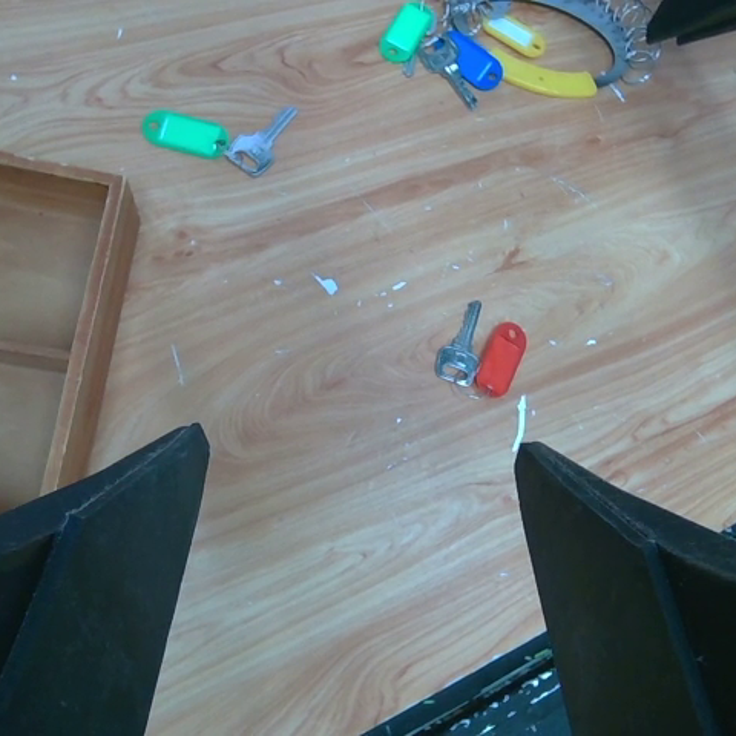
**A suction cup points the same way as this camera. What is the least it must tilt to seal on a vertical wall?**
Approx. 73°

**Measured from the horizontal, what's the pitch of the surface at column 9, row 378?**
Approx. 1°

